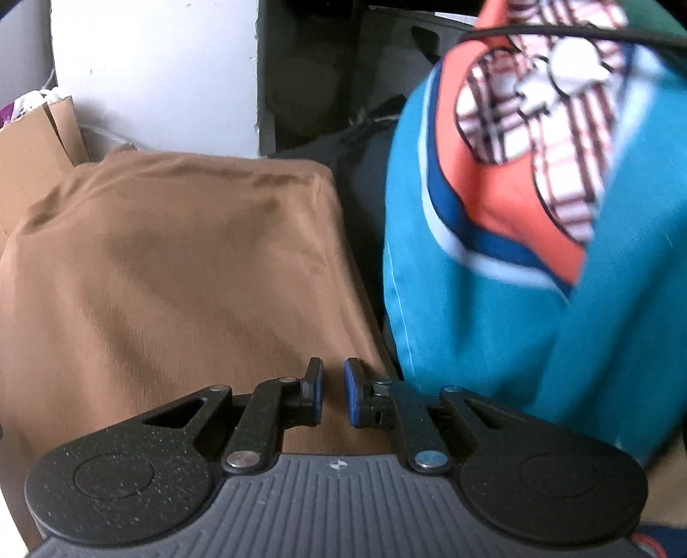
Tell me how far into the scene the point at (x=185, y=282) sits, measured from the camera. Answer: The camera depth at the point at (x=185, y=282) is 14.9 centimetres.
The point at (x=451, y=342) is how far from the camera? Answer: The distance from the camera to the point at (x=451, y=342) is 12.3 centimetres.
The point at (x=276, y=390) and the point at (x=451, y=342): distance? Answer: The point at (x=451, y=342) lies at a distance from the point at (x=276, y=390) of about 7.4 centimetres.
